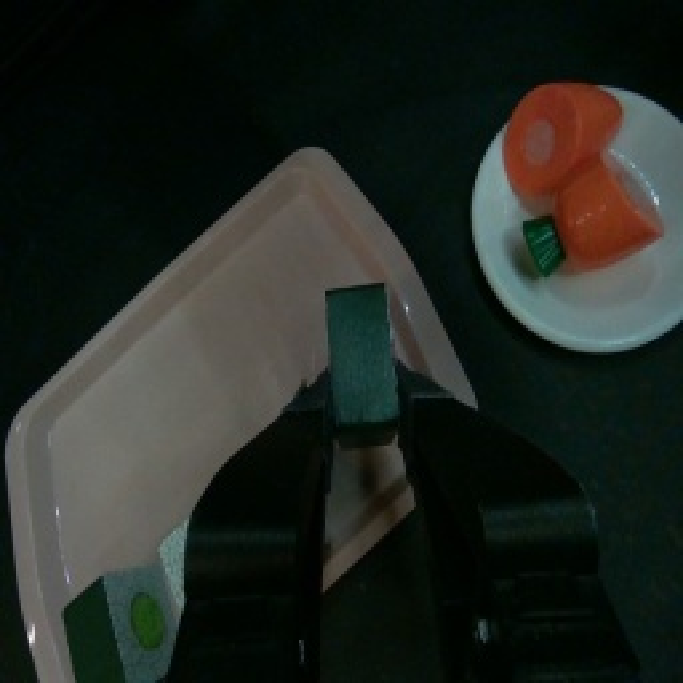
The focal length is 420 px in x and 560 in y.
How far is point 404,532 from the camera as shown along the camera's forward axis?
17.6 centimetres

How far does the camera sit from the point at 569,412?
0.168 metres
